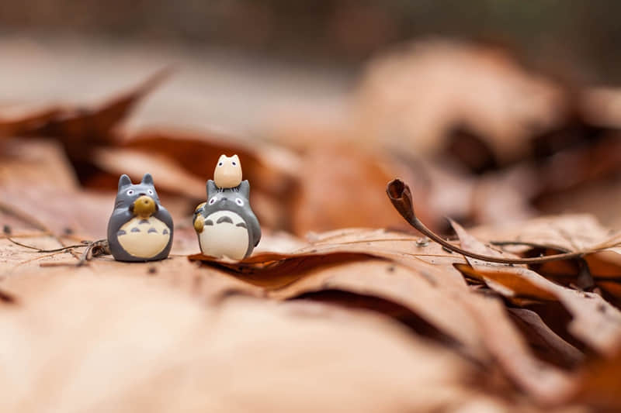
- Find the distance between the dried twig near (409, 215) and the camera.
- 23.3 centimetres
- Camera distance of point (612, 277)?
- 26.5 centimetres
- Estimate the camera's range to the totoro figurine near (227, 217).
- 25.5 centimetres
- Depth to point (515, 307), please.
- 22.6 centimetres
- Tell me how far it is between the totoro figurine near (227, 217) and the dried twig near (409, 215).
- 5.6 centimetres
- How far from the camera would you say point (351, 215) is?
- 38.1 centimetres
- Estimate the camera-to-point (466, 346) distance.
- 18.8 centimetres
